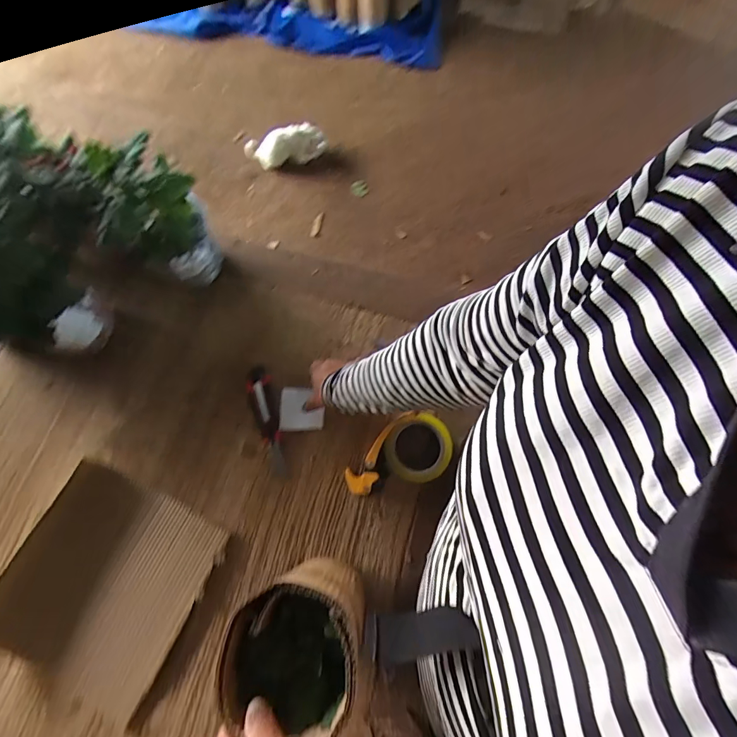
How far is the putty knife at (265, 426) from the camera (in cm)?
66.8
